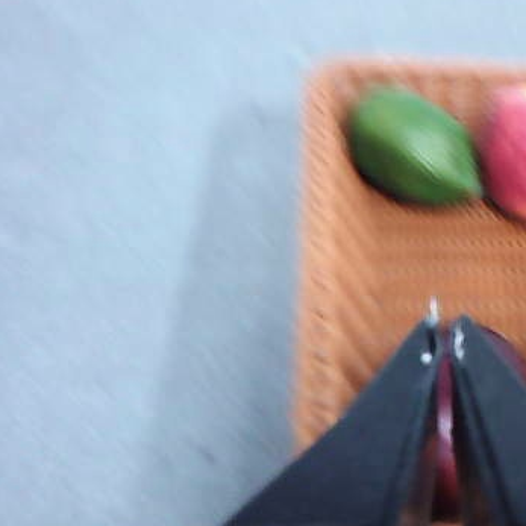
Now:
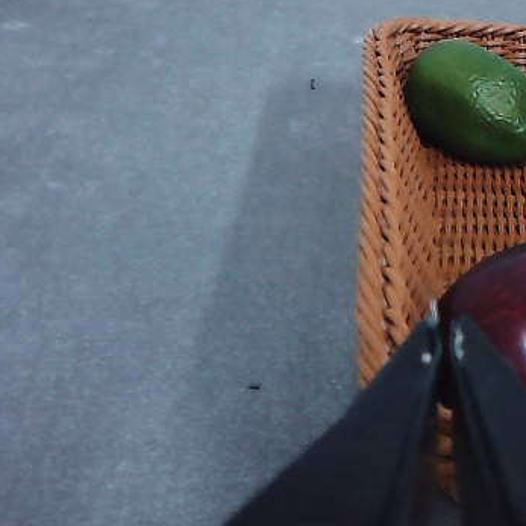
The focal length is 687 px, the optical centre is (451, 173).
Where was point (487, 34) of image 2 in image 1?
[426, 76]
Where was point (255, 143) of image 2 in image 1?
[204, 187]
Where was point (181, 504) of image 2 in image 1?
out of view
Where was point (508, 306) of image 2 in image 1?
hidden
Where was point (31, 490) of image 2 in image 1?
out of view
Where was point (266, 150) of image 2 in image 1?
[214, 195]
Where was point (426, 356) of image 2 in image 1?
on the gripper
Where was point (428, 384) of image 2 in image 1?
on the gripper
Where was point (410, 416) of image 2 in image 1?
on the gripper
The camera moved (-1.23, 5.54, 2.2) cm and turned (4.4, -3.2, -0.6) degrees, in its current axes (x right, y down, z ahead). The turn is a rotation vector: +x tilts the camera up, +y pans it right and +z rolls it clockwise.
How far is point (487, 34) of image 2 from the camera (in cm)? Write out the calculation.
In image 1: (426, 76)
Lens distortion: small
Corrected for the turn = (426, 76) rotated by (-4.4, 3.2, 0.6) degrees = (465, 129)
Shift in y = 129 - 34 = 95 px
Pixels from centre = 129 - 173 = -44 px
Depth = (focal length × move down - pixels from centre × move ahead) / shift = (687 × 5.54 - (-44) × 2.2) / 95 = (3805.98 - (-96.8)) / 95 = 3902.78 / 95 = 41.1 cm
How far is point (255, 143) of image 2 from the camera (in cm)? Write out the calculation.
In image 1: (204, 187)
Lens distortion: small
Corrected for the turn = (204, 187) rotated by (-4.4, 3.2, 0.6) degrees = (245, 237)
Shift in y = 237 - 143 = 94 px
Pixels from centre = 237 - 173 = 64 px
Depth = (focal length × move down - pixels from centre × move ahead) / shift = (687 × 5.54 - 64 × 2.2) / 94 = (3805.98 - 140.8) / 94 = 3665.18 / 94 = 39.0 cm
